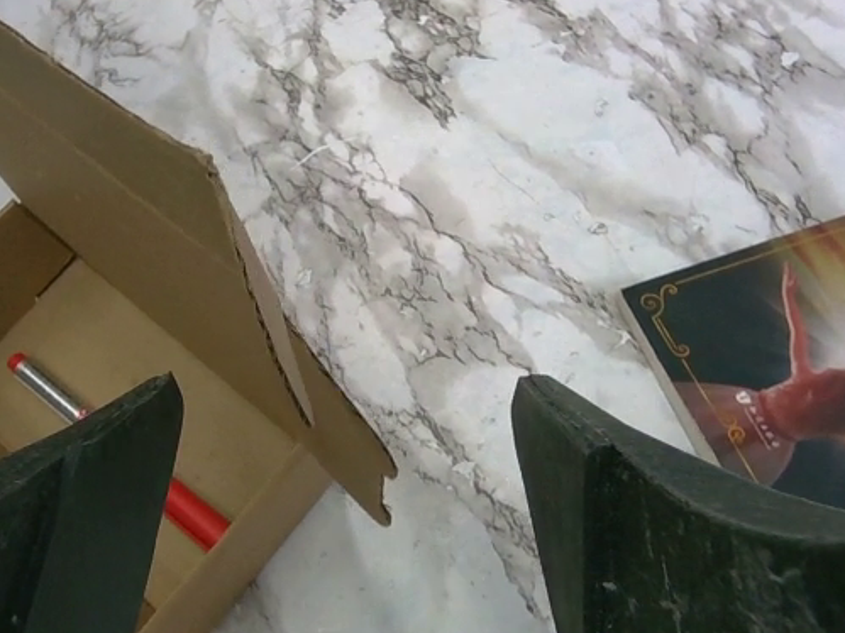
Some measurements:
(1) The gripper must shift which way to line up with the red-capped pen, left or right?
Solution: The red-capped pen lies to the gripper's left.
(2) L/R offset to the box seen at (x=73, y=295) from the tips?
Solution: The TCP must translate sideways to align with the box, by 140 millimeters left.
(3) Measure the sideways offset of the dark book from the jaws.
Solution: Measured sideways from the fingers, the position of the dark book is 171 millimeters right.
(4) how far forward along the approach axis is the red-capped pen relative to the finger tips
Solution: The forward distance from the fingertips along the tool axis to the red-capped pen is 29 millimeters.
